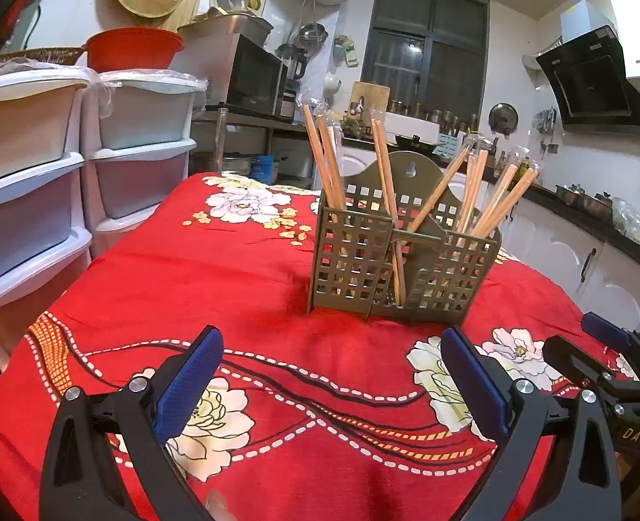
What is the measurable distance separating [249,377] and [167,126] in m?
0.66

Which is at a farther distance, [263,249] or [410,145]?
[410,145]

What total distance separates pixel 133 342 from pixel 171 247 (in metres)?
0.17

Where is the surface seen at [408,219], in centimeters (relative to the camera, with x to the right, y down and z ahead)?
(9.8, -4.5, 28.7)

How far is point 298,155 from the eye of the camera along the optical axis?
180.8cm

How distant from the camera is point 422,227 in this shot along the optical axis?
270 mm

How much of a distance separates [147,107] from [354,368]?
64.8 cm

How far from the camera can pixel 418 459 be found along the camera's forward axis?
0.13 m

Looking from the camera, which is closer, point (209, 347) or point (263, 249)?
point (209, 347)

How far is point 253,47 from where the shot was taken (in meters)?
0.70

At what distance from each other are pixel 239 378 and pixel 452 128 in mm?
2477

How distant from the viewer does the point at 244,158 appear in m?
0.87

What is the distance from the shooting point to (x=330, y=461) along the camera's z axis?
4.98 inches

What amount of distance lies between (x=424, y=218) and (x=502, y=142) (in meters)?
2.37

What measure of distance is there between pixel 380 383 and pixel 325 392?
0.04 meters

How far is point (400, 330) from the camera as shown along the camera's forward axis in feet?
0.80

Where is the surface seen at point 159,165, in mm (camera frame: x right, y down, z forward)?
(-405, -235, 559)

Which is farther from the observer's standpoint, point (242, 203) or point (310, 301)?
point (242, 203)

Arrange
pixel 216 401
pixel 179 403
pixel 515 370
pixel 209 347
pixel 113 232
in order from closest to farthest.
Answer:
pixel 179 403
pixel 209 347
pixel 216 401
pixel 515 370
pixel 113 232

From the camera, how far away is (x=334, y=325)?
0.24 meters

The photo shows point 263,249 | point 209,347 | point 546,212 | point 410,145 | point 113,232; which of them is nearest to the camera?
point 209,347

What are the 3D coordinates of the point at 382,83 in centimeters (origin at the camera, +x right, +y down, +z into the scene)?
(57.0, -165.7, 208.0)

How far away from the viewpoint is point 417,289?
25.1 centimetres
